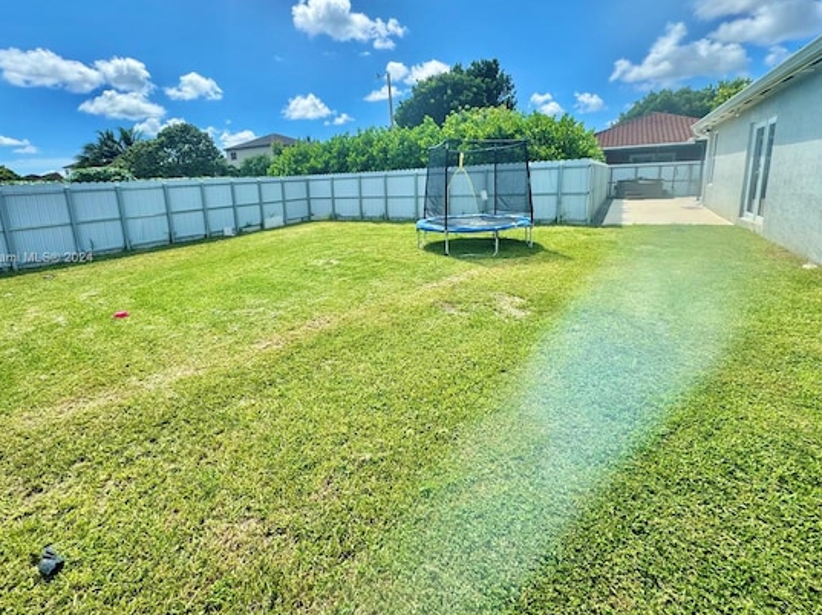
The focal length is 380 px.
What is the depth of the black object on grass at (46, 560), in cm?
167.9
